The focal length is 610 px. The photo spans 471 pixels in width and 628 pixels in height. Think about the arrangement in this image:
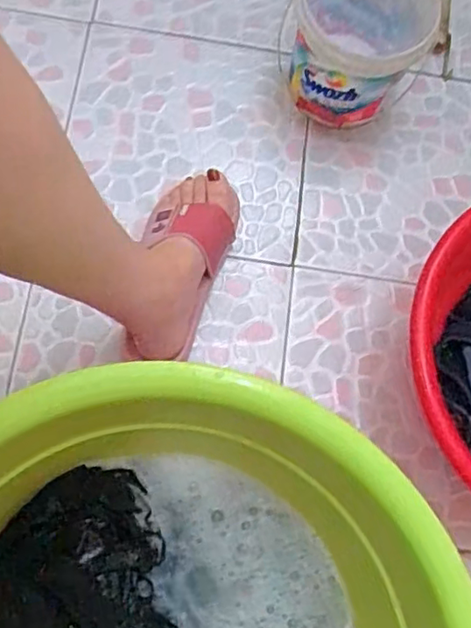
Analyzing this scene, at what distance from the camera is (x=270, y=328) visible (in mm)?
698

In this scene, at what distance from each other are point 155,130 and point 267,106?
0.474 feet

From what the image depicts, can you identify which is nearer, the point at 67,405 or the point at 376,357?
the point at 67,405

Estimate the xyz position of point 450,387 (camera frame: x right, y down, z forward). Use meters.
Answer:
(0.218, 0.075, 0.623)

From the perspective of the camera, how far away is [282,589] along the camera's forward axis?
0.56 m

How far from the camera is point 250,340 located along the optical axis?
0.70m

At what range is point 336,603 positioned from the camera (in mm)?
564

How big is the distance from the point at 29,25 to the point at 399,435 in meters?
0.68

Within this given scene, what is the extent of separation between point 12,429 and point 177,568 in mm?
216

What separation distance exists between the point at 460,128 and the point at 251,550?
1.875ft

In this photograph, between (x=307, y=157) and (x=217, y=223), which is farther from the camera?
(x=307, y=157)

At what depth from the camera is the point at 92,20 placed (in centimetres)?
79.4

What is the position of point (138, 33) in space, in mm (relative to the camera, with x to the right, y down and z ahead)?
(-126, -362, 800)

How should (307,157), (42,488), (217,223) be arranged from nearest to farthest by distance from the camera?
1. (42,488)
2. (217,223)
3. (307,157)

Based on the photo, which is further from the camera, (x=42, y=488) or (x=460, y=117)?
(x=460, y=117)

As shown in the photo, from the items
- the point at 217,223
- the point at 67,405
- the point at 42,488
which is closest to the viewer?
the point at 67,405

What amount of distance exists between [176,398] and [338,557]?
27.4cm

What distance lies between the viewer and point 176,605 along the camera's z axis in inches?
21.60

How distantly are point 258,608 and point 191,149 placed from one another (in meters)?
0.52

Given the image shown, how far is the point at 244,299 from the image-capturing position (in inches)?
27.74

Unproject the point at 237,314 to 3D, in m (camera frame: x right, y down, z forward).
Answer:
(0.002, 0.002, 0.699)

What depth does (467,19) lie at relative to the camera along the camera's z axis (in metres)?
0.83

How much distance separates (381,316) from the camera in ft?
2.34
